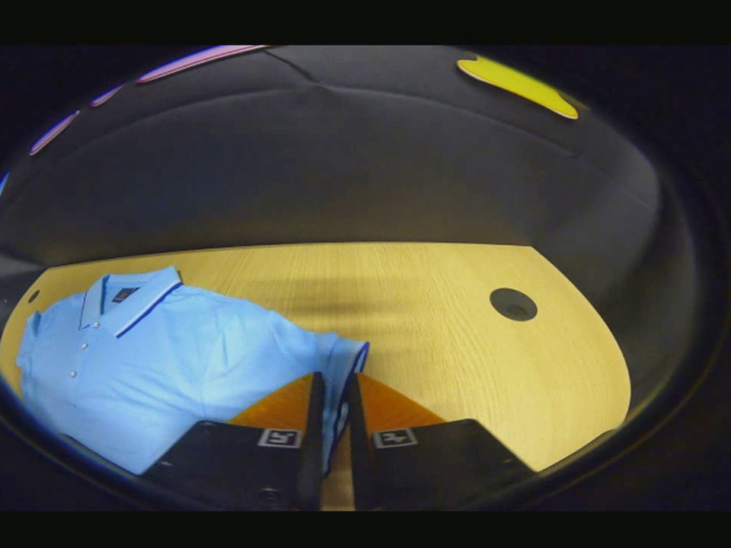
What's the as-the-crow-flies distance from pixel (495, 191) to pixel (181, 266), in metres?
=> 0.428
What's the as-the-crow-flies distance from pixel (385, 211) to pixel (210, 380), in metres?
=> 0.260
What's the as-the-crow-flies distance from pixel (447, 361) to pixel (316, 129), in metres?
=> 0.248
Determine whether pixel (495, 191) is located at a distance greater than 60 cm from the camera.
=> No.
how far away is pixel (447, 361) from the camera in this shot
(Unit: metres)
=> 0.154
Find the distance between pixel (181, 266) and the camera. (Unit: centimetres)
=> 23.0
